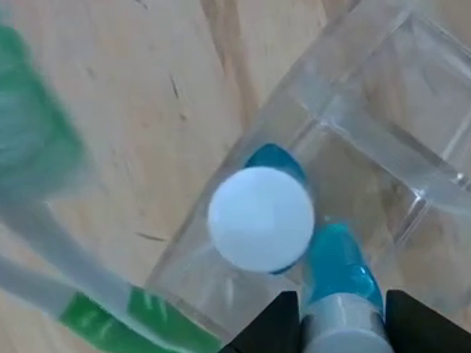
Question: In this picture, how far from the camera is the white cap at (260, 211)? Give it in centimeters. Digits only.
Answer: 9.6

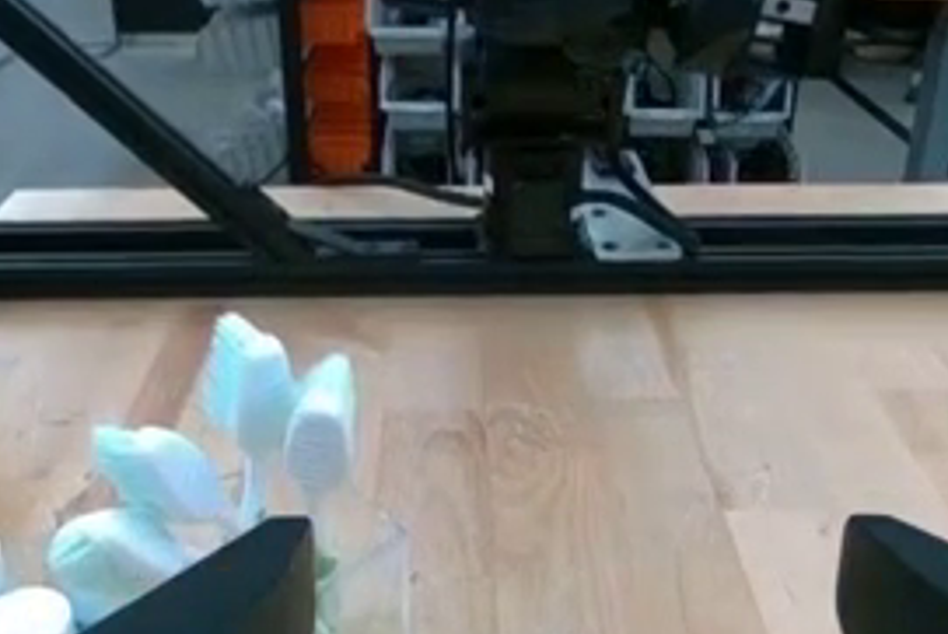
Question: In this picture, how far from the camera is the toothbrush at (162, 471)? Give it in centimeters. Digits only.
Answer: 20.8

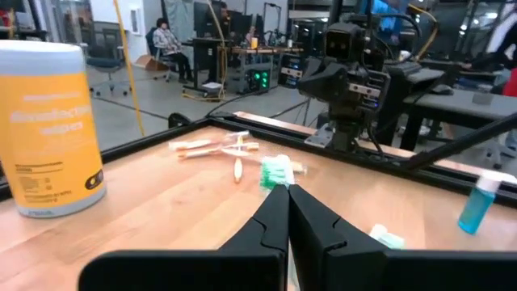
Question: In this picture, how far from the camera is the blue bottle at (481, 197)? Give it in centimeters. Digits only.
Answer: 37.0

